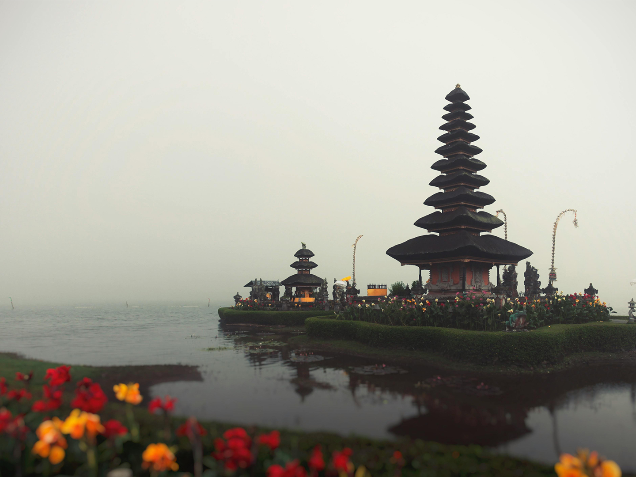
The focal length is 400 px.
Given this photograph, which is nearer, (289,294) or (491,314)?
(491,314)

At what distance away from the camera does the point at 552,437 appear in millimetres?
8037

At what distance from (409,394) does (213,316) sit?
191 ft

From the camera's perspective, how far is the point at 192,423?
3621mm

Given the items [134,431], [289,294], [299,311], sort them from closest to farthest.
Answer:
[134,431], [299,311], [289,294]

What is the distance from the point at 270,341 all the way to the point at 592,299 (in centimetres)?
1781

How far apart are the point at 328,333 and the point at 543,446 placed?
14.4m

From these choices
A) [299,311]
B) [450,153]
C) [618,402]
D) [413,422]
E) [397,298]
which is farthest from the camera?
[299,311]

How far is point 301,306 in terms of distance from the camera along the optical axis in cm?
3721

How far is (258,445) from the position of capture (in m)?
5.04

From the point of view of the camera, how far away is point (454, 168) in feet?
85.6

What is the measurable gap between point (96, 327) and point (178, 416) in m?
36.7

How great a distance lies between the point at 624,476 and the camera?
19.0 ft

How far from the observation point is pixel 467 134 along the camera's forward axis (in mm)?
26238

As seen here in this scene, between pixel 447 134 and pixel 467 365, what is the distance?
17.1 meters

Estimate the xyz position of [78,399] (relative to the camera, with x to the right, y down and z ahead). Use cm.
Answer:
(-255, 172, 435)

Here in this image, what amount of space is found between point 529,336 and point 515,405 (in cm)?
504

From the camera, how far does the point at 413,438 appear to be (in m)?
7.77

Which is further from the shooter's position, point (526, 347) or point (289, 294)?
point (289, 294)

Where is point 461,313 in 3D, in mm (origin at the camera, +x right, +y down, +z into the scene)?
(6170, 3250, 17298)

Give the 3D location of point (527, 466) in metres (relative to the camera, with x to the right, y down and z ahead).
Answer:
(2.92, 3.18, 5.59)

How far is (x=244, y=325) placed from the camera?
1405 inches
